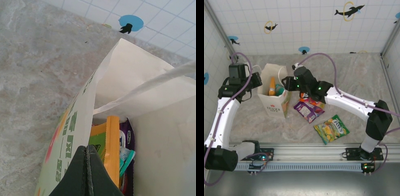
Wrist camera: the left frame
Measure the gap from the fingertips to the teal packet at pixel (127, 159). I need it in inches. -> 6.1
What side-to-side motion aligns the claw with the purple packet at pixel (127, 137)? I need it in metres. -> right: 0.065
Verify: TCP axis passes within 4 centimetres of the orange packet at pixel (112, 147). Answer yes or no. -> no
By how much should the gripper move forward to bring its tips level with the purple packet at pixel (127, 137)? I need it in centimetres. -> 12.1
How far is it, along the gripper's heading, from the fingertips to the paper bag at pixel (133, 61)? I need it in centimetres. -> 9.0
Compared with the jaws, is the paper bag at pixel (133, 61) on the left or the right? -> right
